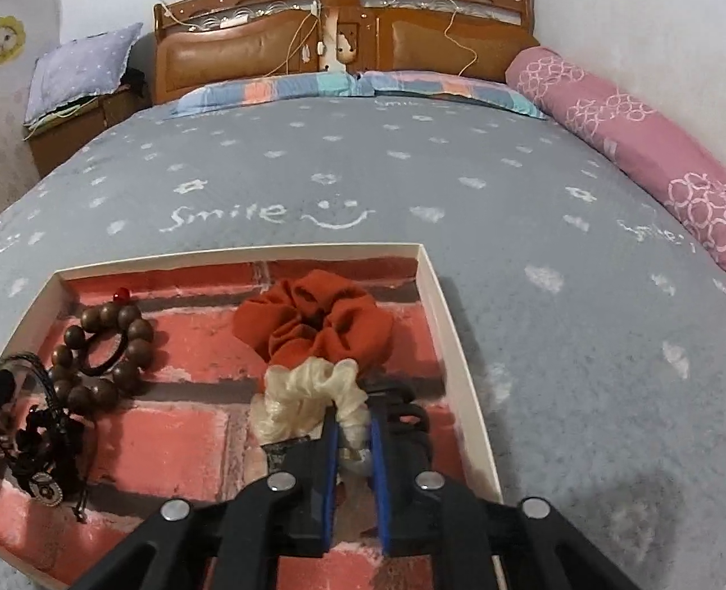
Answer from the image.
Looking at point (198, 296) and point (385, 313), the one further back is point (198, 296).
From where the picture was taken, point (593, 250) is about 327 millimetres away.
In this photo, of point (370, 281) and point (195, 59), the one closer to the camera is point (370, 281).
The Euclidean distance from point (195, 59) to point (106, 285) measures 1498 millimetres.
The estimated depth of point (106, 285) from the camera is 242 millimetres.
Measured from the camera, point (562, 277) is 286 millimetres away.
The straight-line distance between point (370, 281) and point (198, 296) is 135 millimetres.
